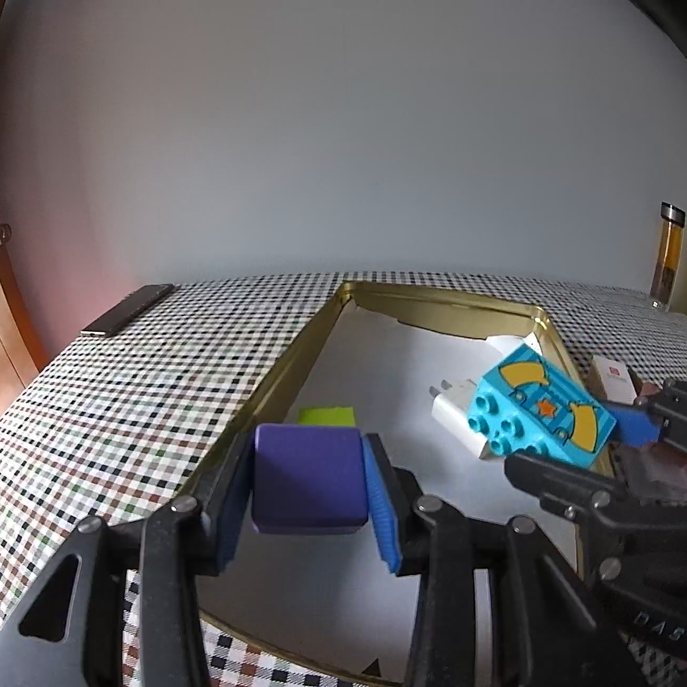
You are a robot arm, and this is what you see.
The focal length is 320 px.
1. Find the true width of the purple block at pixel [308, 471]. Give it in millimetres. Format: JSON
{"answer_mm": 37}
